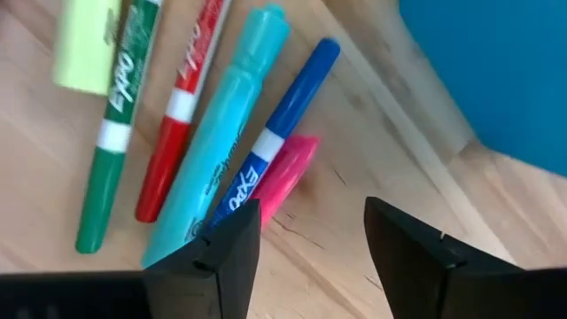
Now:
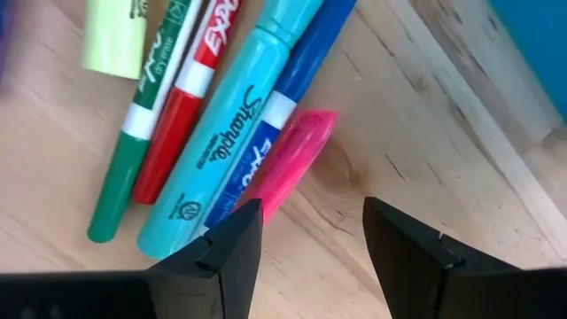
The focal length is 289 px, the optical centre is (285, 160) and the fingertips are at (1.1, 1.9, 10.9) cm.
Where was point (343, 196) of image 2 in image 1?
[293, 201]
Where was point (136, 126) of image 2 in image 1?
[111, 140]
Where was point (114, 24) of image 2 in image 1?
[88, 43]
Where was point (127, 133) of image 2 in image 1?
[102, 147]
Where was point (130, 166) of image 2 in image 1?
[108, 178]
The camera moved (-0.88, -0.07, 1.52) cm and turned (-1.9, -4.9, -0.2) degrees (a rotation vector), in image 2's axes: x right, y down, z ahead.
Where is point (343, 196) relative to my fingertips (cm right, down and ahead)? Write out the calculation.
Match in image 1: (293, 201)
Lens distortion: small
Without the rotation = (293, 201) rotated by (1.9, 4.9, 0.2) degrees = (318, 192)
Shift in x = 318 - 343 = -25 px
Pixels from centre = 318 - 285 = 33 px
Depth = (focal length × move right - pixels from centre × move ahead) / shift = (289 × (-0.88) - 33 × 1.52) / (-25) = (-254.32 - 50.16) / (-25) = -304.48 / (-25) = 12.2 cm
Right of the camera = (x - centre x) × depth / focal length = (343 - 285) × 12.2 / 289 = 2.4 cm
Down from the camera = (y - centre y) × depth / focal length = (196 - 160) × 12.2 / 289 = 1.5 cm
From the fingertips = (right, down, depth) - fingertips = (2.4, 1.5, 12.2) - (1.1, 1.9, 10.9) = (1.3, -0.4, 1.3) cm
Between the fingers? maybe
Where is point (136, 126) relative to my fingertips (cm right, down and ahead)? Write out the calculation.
Match in image 1: (111, 140)
Lens distortion: small
Without the rotation = (111, 140) rotated by (1.9, 4.9, 0.2) degrees = (143, 131)
Shift in x = 143 - 136 = 7 px, too small to triangulate
Depth by eye ≈ 10.4 cm
Right of the camera = (x - centre x) × depth / focal length = (136 - 285) × 10.4 / 289 = -5.4 cm
Down from the camera = (y - centre y) × depth / focal length = (126 - 160) × 10.4 / 289 = -1.2 cm
From the fingertips = (right, down, depth) - fingertips = (-5.4, -1.2, 10.4) - (1.1, 1.9, 10.9) = (-6.5, -3.1, -0.5) cm
Between the fingers? no
